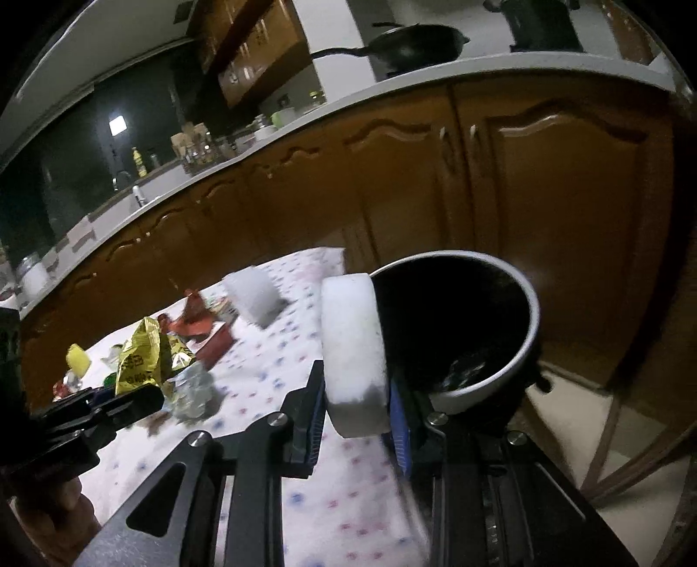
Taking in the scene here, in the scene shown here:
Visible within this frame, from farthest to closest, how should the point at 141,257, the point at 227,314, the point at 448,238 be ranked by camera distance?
1. the point at 141,257
2. the point at 448,238
3. the point at 227,314

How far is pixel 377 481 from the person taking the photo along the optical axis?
0.540 ft

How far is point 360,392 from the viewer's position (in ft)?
0.328

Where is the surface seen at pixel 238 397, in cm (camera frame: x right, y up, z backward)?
(-12.0, -10.2, -24.8)

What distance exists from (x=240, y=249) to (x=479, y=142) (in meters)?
1.454

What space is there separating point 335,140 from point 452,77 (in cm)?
44.1

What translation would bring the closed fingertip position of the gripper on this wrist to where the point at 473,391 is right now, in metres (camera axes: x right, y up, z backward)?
(0.079, -0.026, -0.032)

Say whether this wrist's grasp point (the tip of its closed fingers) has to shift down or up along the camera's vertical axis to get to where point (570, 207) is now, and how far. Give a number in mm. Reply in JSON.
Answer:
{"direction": "up", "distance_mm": 208}

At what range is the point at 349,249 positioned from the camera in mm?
1049

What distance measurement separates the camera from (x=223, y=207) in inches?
54.56

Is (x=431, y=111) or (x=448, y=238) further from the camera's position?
(x=448, y=238)

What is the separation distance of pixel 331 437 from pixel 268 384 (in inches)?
3.73

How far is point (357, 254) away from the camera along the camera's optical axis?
1.026 m

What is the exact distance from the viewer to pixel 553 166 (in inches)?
13.52

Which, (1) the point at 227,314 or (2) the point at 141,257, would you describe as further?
(2) the point at 141,257

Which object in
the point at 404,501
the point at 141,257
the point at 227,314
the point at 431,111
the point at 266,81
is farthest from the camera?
the point at 266,81

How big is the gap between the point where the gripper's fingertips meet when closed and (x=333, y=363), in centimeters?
2.3

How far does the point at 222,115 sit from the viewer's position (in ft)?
5.398

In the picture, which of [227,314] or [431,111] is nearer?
[227,314]

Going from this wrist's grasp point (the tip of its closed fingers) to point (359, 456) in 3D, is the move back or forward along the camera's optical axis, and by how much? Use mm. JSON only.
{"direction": "forward", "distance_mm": 50}

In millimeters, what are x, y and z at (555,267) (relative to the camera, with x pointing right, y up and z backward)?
(430, 68, -453)

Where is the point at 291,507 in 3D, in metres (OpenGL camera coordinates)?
(-0.044, -0.146, -0.143)

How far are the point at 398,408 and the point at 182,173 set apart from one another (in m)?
2.107

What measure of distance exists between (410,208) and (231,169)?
121.4cm

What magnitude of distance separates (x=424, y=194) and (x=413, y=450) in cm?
65.1

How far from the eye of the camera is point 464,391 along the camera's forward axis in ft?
0.532

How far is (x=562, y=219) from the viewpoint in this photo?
0.387 meters
